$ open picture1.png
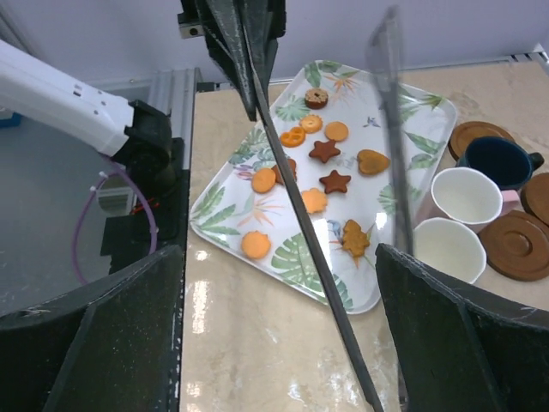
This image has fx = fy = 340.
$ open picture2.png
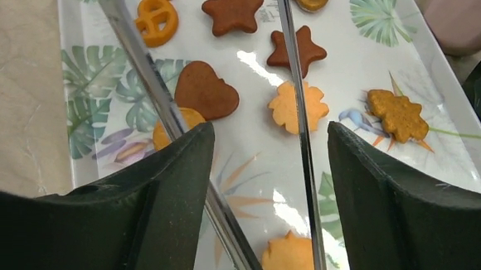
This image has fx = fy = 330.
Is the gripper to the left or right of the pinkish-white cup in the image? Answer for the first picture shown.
left
